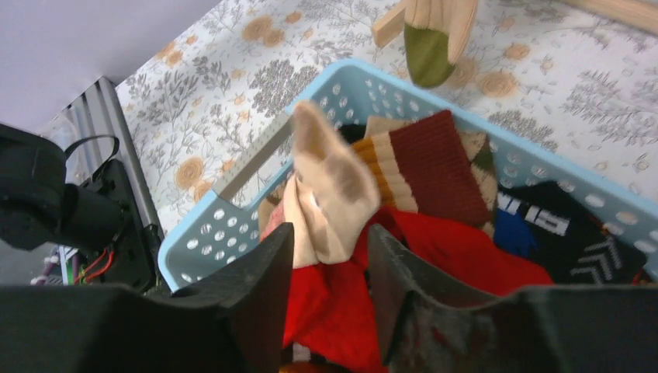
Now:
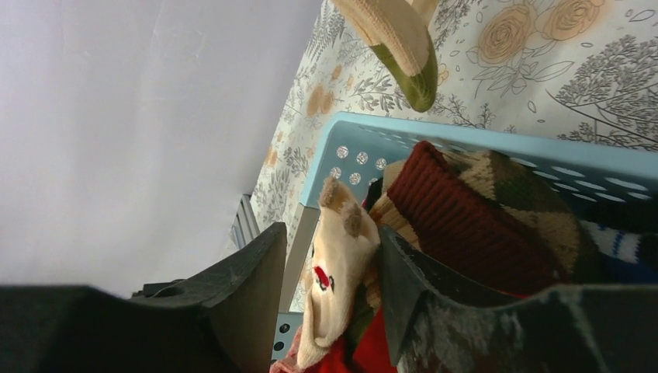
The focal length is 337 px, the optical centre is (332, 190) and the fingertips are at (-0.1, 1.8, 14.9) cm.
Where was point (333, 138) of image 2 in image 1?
[336, 77]
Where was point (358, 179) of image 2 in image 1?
[331, 117]
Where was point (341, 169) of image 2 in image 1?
[327, 102]
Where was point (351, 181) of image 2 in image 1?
[327, 115]
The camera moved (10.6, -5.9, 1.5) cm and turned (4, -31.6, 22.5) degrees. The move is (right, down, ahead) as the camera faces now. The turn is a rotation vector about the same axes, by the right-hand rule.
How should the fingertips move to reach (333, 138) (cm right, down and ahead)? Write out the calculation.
Same point in image 1: (336, 77)
Lens distortion: small
Without the rotation = (336, 77) rotated by (-4, 31.6, -22.5) degrees = (488, 58)
Parallax in x = 488 − 333 = 155 px
Pixels from centre = 488 − 332 = 156 px
Depth = (focal length × move right − pixels from centre × move ahead) ÷ parallax = (337 × 10.6 − 156 × 1.5) ÷ 155 = (3572.2 − 234) ÷ 155 = 3338.2 ÷ 155 = 21.5 cm
Right of the camera = (x − centre x) × depth ÷ focal length = (333 − 332) × 21.5 ÷ 337 = 0.1 cm
Down from the camera = (y − centre y) × depth ÷ focal length = (138 − 190) × 21.5 ÷ 337 = -3.3 cm
From the fingertips = (right, down, depth) − fingertips = (0.1, -3.3, 21.5) − (-0.1, 1.8, 14.9) = (0.2, -5.1, 6.6) cm
Between the fingers? no
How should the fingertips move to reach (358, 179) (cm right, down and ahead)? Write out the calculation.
Same point in image 1: (331, 117)
Lens distortion: small
Without the rotation = (331, 117) rotated by (-4, 31.6, -22.5) degrees = (501, 100)
Parallax in x = 501 − 358 = 143 px
Pixels from centre = 501 − 332 = 169 px
Depth = (focal length × move right − pixels from centre × move ahead) ÷ parallax = (337 × 10.6 − 169 × 1.5) ÷ 143 = (3572.2 − 253.5) ÷ 143 = 3318.7 ÷ 143 = 23.2 cm
Right of the camera = (x − centre x) × depth ÷ focal length = (358 − 332) × 23.2 ÷ 337 = 1.8 cm
Down from the camera = (y − centre y) × depth ÷ focal length = (179 − 190) × 23.2 ÷ 337 = -0.8 cm
From the fingertips = (right, down, depth) − fingertips = (1.8, -0.8, 23.2) − (-0.1, 1.8, 14.9) = (1.9, -2.6, 8.3) cm
Between the fingers? no
